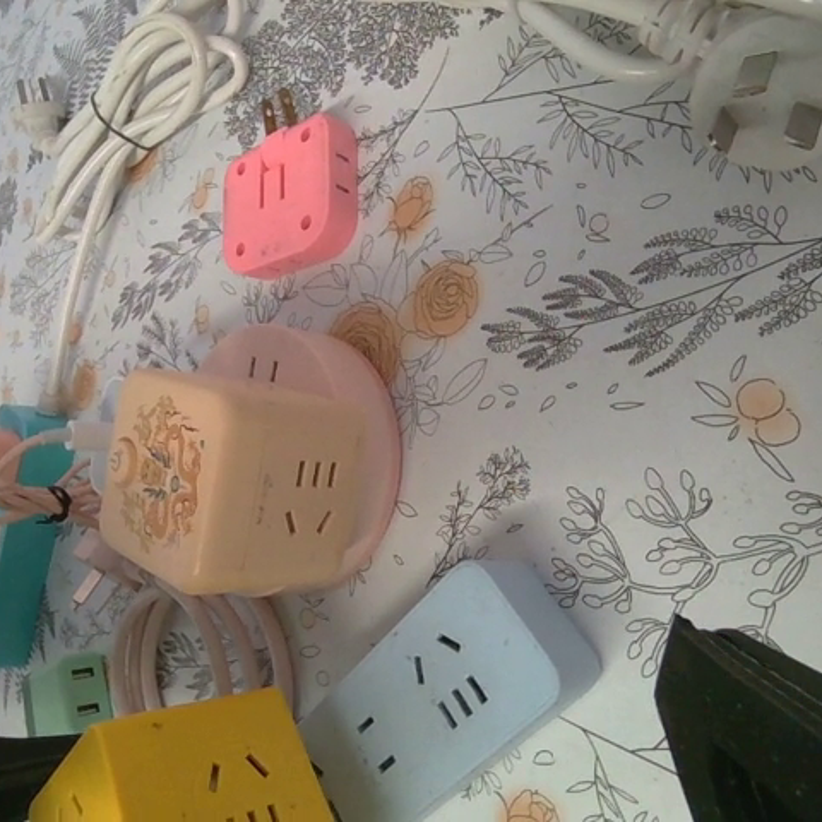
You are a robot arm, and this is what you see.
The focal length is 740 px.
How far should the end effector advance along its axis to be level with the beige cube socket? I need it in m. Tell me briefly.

Looks like 0.091 m.

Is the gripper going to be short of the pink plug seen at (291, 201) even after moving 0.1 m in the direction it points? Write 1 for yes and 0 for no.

1

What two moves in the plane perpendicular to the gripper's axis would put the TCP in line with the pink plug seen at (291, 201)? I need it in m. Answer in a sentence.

That's 0.020 m left and 0.025 m up.

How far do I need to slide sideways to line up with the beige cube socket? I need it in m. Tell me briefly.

Roughly 0.028 m left for the beige cube socket.

